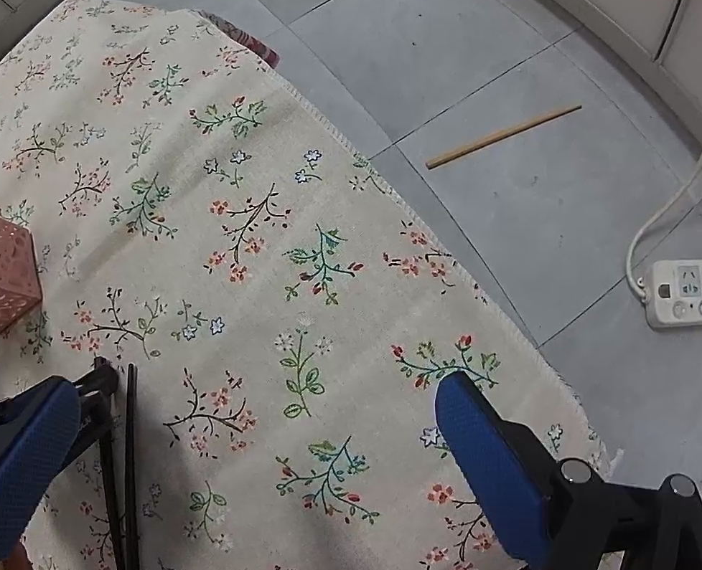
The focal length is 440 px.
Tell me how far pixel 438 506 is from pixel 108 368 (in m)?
0.205

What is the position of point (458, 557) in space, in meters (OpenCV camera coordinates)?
(0.059, 0.132, 0.183)

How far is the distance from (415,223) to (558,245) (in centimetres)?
30.8

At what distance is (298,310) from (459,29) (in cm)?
54.1

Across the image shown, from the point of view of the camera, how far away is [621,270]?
446mm

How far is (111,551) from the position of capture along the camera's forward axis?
214 mm

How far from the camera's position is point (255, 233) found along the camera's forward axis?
245 millimetres

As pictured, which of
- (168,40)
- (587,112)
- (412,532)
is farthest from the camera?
(587,112)

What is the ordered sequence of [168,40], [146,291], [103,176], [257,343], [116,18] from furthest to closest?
[116,18] > [168,40] > [103,176] > [146,291] > [257,343]

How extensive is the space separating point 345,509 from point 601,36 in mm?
646

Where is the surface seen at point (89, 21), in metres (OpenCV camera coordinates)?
(-0.259, -0.276, 0.339)

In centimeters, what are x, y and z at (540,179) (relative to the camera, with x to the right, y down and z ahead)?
(23.3, -12.0, 48.9)

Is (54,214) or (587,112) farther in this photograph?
(587,112)

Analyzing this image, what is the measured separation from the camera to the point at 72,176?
29.1 cm

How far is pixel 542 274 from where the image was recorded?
1.526 feet

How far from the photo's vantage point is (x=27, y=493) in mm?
68

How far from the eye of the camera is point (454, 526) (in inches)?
7.39

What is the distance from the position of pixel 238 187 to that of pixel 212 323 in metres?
0.083

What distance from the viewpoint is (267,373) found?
226 millimetres

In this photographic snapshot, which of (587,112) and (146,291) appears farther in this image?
(587,112)

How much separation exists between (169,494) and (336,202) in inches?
7.52

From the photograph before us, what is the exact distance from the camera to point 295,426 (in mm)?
216

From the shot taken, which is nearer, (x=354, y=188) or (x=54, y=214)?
(x=354, y=188)
